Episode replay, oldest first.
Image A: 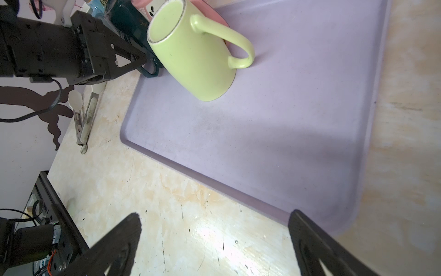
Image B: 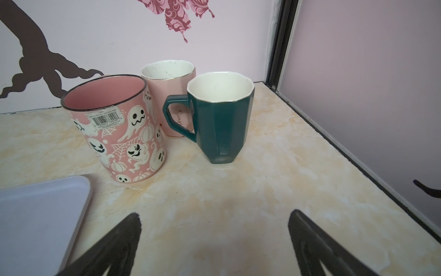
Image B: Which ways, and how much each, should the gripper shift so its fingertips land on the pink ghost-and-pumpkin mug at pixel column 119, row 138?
Roughly 11.1 cm to the left, 0.3 cm up and 9.2 cm forward.

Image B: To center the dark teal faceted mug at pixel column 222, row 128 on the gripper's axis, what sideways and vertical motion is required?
Go 0.7 cm to the right and 0.4 cm up.

